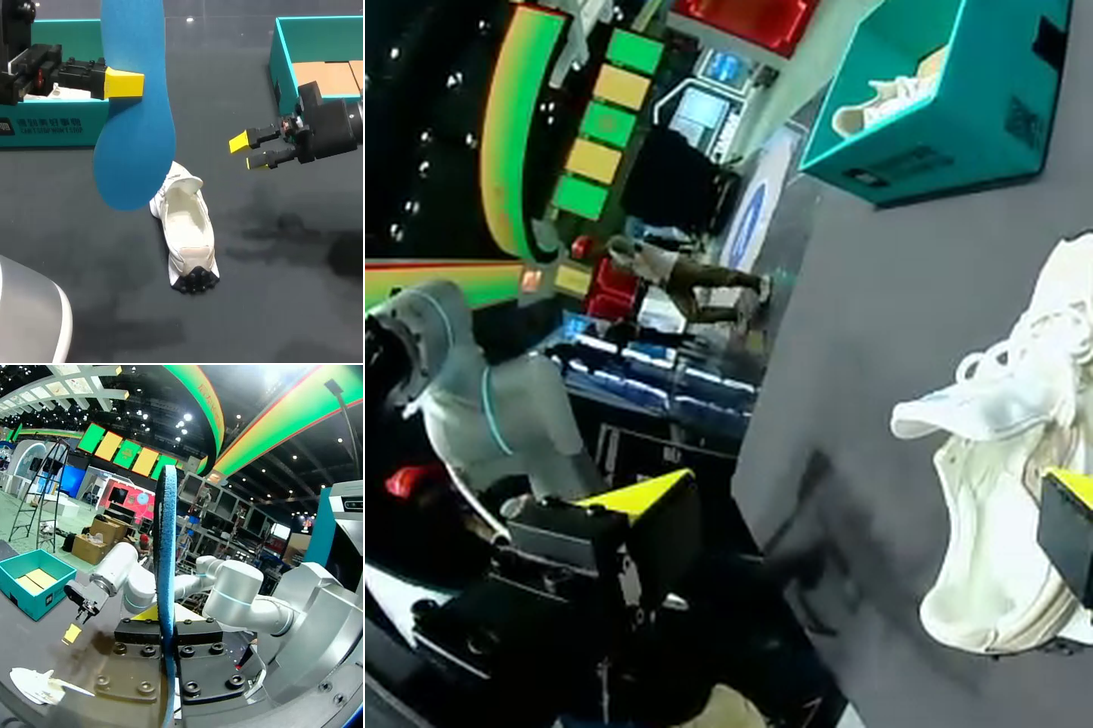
For the surface at <917, 614> versus the shoe near <1042, 432>, closer to the camera is the shoe near <1042, 432>.
Relative to the camera, the surface at <662, 174> sits at a depth of 6897 mm.
The distance from the shoe near <1042, 432> to the surface at <595, 9> is 9671 mm.
In camera coordinates, the surface at <1064, 99> has a depth of 327 mm.
Looking at the surface at <1037, 342> and the surface at <984, 135>, what sits nearer the lens is the surface at <1037, 342>.
The photo places the surface at <756, 522> at a depth of 853 mm.
The distance between the lens and the surface at <595, 9> is 6858 mm.
